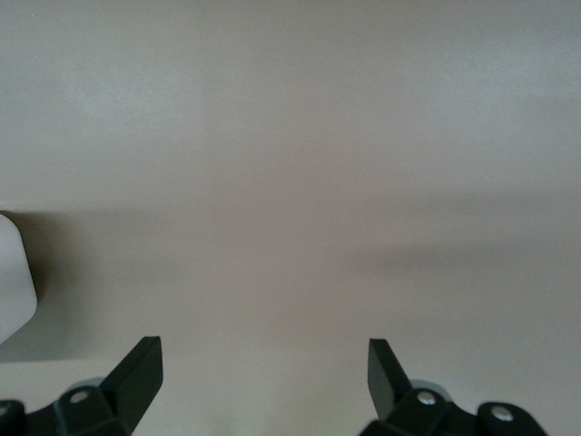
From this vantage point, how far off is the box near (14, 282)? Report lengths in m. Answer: 0.522 m
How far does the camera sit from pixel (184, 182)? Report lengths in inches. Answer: 21.2 in
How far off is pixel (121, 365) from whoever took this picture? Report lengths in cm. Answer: 12.4 cm
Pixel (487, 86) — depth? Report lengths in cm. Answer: 49.8 cm
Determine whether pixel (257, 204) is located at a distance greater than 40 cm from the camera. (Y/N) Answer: Y
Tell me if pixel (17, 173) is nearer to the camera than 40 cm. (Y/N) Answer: N
